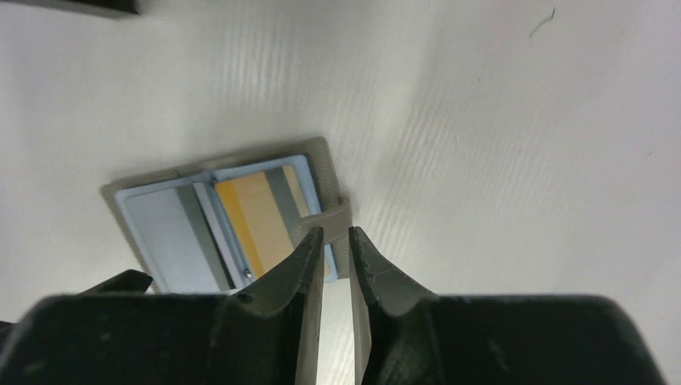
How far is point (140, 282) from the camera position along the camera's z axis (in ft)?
0.548

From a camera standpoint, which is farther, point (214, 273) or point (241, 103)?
point (214, 273)

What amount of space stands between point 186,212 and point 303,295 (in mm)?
181

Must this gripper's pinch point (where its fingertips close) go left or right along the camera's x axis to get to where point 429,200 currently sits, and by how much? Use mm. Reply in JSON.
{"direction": "right", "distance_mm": 61}

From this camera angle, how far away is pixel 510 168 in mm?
216

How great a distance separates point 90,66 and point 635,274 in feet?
1.256

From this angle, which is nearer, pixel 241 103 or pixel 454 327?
pixel 454 327

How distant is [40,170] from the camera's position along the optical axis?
23.8 centimetres

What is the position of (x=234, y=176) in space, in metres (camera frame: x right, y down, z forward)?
(-0.068, -0.012, 0.226)

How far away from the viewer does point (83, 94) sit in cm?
21.7

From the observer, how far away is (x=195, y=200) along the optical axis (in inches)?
9.06

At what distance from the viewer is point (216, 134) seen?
22.1 cm

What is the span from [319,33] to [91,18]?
13.3 centimetres

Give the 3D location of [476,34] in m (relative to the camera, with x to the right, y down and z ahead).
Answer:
(0.076, -0.088, 0.190)

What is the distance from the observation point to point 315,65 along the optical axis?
0.202 m

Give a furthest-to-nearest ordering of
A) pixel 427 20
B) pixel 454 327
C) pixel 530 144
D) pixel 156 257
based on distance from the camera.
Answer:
pixel 156 257, pixel 530 144, pixel 427 20, pixel 454 327

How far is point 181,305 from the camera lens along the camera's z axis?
34 mm

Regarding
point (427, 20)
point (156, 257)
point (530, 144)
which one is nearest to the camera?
point (427, 20)

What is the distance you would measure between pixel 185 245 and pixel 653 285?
329mm

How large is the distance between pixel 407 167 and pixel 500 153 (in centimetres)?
5.7

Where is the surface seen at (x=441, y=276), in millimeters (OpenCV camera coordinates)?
(74, 59, 249)

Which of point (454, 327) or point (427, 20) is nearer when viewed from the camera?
point (454, 327)

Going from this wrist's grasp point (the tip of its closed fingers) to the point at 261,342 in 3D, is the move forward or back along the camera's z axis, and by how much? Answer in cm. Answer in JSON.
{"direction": "back", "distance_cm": 10.1}

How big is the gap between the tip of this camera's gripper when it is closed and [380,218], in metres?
0.090

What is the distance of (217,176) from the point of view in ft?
0.749

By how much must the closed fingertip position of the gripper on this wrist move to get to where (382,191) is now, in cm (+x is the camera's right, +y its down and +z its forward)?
(3.0, -1.8, 7.8)

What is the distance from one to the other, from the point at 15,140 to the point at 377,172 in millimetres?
243
